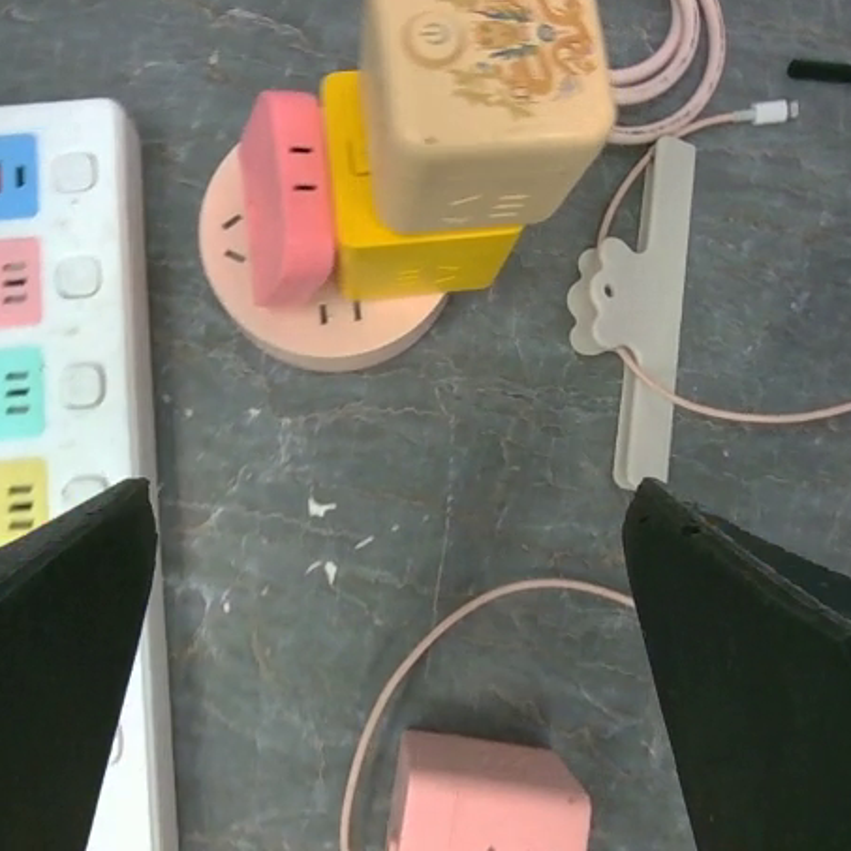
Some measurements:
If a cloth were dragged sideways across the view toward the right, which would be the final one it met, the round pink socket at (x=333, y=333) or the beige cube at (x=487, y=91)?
The beige cube.
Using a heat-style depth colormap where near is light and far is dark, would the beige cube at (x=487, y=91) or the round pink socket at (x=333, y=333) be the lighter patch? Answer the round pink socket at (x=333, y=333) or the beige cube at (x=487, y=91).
The beige cube.
